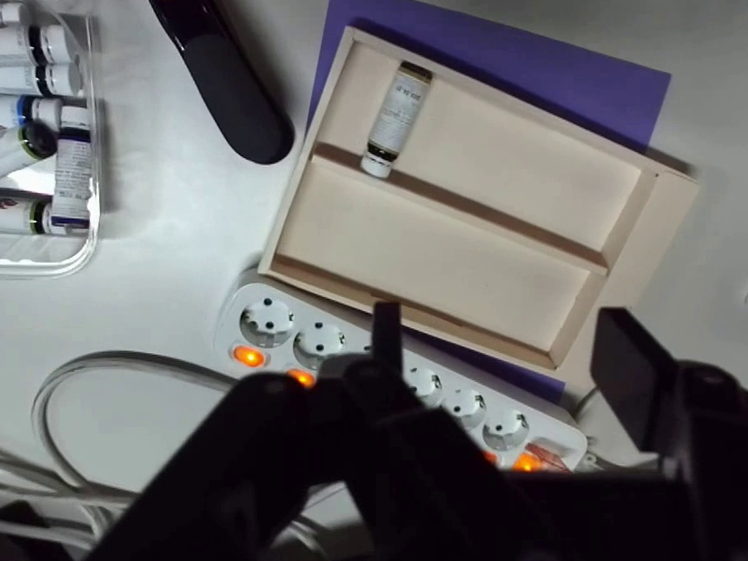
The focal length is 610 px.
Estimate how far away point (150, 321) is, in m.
0.465
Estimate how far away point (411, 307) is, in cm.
48.2
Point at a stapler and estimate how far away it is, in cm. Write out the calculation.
Location: (224, 75)
Edge pixels: (194, 80), (243, 50)
Span in the image = √((243 - 194)² + (80 - 50)²) = 57 px
True span ≈ 3.6 cm
Distance from the camera = focal length · true span / span in the image = 610 · 3.6 / 57 = 38.5 cm
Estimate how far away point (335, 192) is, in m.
0.443
